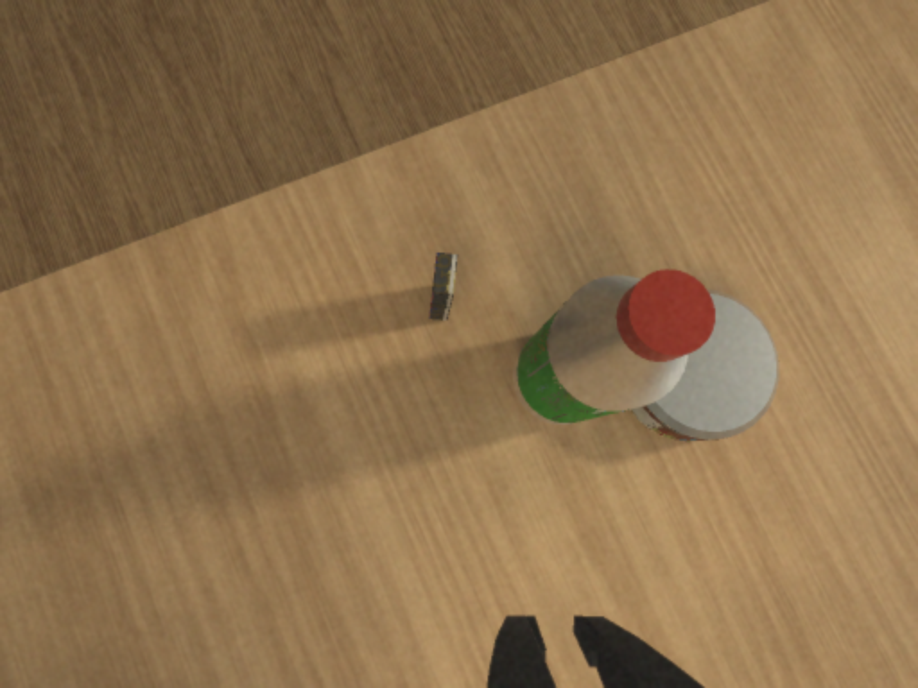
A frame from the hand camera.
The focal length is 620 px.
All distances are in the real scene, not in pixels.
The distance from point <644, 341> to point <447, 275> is 12.9 cm.
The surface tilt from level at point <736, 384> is 0°.
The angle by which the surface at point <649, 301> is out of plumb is 90°.
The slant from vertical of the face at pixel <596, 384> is 25°.
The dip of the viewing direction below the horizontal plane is 78°.
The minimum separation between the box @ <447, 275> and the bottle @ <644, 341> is 4.6 cm.
